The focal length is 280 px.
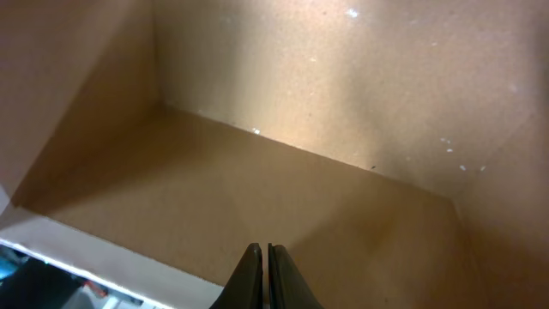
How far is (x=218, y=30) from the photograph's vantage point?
0.469ft

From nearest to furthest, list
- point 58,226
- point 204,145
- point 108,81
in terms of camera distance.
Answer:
point 58,226, point 108,81, point 204,145

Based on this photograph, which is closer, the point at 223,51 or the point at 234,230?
the point at 234,230

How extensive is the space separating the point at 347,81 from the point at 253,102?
2.13 inches

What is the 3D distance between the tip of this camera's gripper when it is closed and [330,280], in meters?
0.033

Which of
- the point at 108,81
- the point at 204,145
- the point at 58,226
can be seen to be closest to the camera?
the point at 58,226

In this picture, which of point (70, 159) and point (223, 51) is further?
point (223, 51)

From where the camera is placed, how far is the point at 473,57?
0.387 feet

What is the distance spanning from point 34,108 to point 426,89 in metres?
0.163

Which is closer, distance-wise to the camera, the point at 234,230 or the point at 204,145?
the point at 234,230

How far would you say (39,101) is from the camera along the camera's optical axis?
0.333 ft

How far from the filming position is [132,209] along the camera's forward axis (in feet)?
0.378

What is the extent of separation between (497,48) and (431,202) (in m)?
0.083

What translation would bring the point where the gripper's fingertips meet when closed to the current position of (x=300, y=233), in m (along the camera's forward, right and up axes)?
(0.030, 0.013, -0.001)

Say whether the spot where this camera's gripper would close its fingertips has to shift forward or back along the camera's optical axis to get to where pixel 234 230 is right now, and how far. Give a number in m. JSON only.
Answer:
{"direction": "forward", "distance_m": 0.024}

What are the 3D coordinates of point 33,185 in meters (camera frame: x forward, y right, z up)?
(0.109, -0.095, -0.013)

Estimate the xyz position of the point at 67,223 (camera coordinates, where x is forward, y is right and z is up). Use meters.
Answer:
(0.105, -0.078, -0.027)

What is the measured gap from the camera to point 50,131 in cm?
10.9

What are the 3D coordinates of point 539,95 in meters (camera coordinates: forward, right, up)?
(0.118, 0.114, 0.025)

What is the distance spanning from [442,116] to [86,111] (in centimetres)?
16.6

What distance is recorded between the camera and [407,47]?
0.403ft

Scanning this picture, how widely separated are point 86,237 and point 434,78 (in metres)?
0.160

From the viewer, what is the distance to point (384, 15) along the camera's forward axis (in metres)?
0.119

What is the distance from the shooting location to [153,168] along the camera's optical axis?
0.134 m

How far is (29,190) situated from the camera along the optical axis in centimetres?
10.9

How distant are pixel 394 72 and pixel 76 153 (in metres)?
0.150

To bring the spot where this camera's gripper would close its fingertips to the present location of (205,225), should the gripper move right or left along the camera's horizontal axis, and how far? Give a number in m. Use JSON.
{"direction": "left", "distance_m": 0.028}
